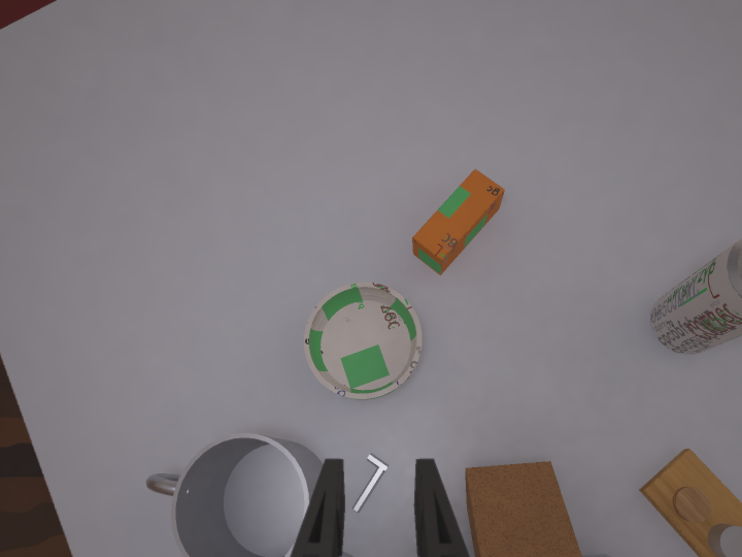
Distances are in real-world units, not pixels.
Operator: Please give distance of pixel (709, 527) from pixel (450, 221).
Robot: About 11.6 in.
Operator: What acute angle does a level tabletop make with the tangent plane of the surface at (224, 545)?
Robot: About 90 deg.
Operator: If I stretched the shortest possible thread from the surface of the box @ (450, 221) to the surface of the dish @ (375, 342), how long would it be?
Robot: About 1.6 in.
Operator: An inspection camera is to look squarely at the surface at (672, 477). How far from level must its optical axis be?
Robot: About 90 deg.
